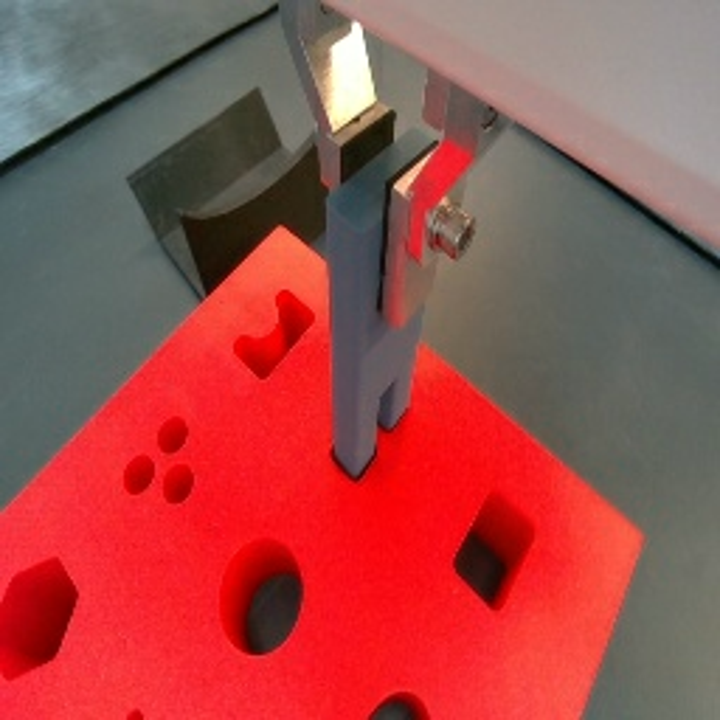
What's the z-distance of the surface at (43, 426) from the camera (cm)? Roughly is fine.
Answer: 27 cm
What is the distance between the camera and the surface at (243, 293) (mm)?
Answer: 251 mm
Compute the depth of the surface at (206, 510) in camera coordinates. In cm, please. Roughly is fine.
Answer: 20 cm
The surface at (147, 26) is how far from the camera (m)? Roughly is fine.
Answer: 0.42 m
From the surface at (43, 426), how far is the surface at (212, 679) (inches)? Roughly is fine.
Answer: 7 in
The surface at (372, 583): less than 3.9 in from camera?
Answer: nope
